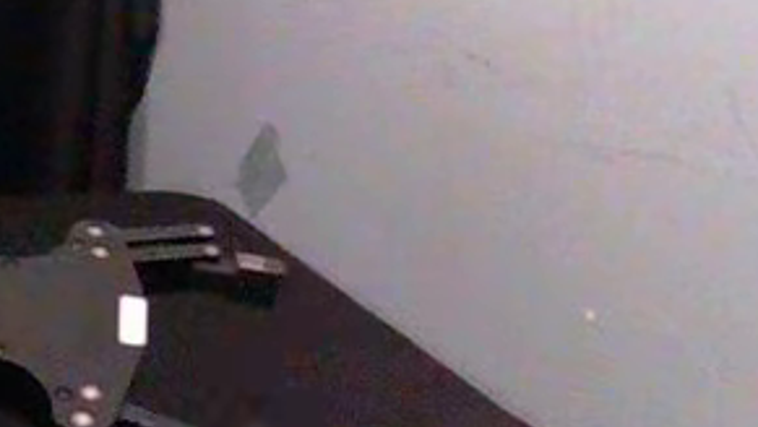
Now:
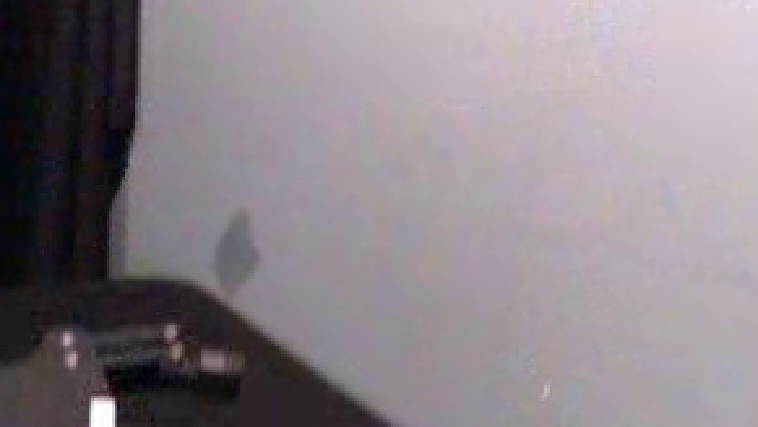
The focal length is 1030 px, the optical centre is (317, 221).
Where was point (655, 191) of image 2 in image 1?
[720, 100]
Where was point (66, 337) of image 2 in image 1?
[94, 231]
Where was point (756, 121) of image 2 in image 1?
out of view
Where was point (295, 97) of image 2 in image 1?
[328, 4]
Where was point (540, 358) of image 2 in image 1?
[584, 278]
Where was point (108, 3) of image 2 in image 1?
out of view
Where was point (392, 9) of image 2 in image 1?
out of view
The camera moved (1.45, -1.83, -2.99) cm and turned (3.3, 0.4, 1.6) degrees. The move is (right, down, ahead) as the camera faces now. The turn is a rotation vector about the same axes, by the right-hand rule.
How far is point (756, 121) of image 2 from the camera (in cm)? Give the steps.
Same point in image 1: out of view, so can't triangulate
Depth by eye ≈ 45.4 cm
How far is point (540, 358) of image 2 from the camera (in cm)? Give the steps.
Same point in image 1: (584, 278)
Lens distortion: small
Without the rotation = (584, 278) rotated by (-3.3, -0.4, -1.6) degrees = (580, 330)
Parallax in x = 580 - 540 = 40 px
Pixels from centre = 580 - 317 = 263 px
Depth = (focal length × move right - pixels from centre × move ahead) / parallax = (1030 × 1.45 - 263 × (-2.99)) / 40 = (1493.5 - (-786.37)) / 40 = 2279.87 / 40 = 57.0 cm
